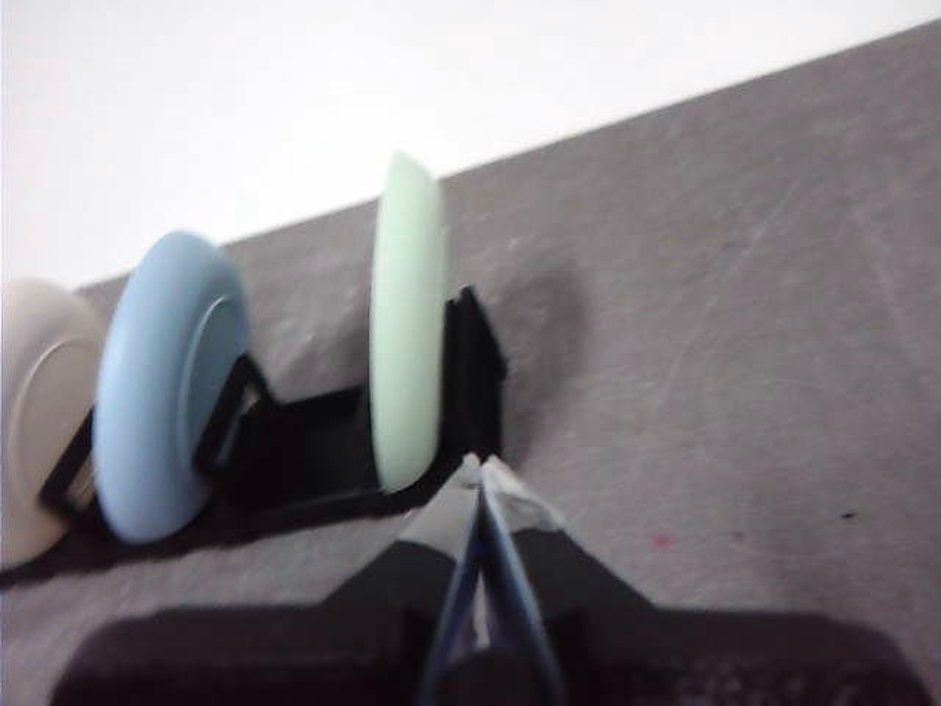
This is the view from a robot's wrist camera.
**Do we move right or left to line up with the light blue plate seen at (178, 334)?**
Left.

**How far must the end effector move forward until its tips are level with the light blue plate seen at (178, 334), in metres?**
0.222 metres.

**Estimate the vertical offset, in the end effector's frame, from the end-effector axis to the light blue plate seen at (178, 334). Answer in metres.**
Down: 0.049 metres.

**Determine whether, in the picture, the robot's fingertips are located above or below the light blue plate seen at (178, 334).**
Below.

